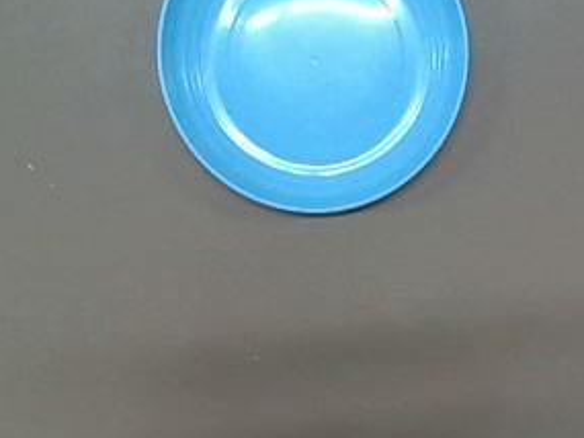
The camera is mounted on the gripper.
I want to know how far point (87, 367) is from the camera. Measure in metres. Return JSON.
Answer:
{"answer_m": 0.569}
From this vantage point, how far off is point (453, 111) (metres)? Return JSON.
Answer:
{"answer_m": 0.512}
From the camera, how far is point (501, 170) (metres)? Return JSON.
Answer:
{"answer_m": 0.533}
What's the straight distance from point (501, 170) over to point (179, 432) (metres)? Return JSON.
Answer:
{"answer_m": 0.293}
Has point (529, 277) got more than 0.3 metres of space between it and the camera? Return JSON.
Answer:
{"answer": true}
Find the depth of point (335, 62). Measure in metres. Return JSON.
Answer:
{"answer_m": 0.529}
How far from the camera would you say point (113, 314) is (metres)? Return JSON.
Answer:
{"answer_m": 0.563}
